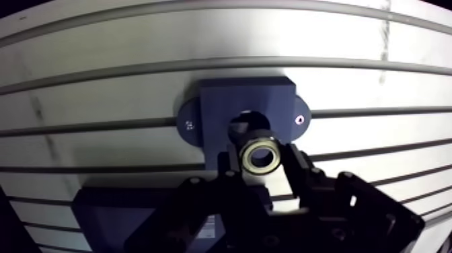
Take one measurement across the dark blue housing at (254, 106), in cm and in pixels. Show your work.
Real span ≈ 10.4 cm
Edges: (179, 134), (295, 92)
Span in the image = √((295 − 179)² + (134 − 92)²) = 123 px
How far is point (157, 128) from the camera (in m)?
0.231
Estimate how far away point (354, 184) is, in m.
0.120
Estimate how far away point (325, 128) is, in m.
0.238
